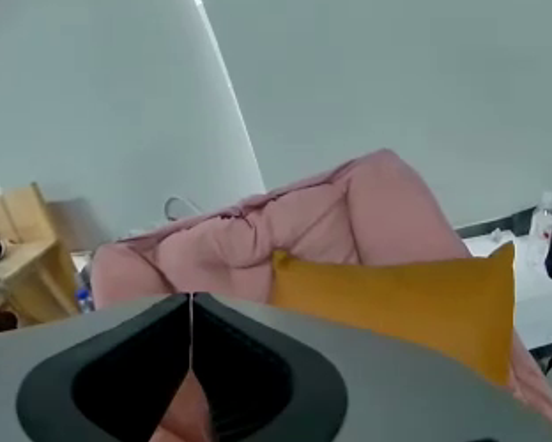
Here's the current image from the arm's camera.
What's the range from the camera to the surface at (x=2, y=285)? It's about 631 mm away.
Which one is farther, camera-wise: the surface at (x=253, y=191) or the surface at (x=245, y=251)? The surface at (x=253, y=191) sits farther back.
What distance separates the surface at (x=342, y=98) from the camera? The surface at (x=342, y=98) sits about 624 mm away.
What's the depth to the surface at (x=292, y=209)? I'd estimate 490 mm.
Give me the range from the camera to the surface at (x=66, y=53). The surface at (x=66, y=53) sits about 622 mm away.
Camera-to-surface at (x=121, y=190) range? It's 909 mm away.
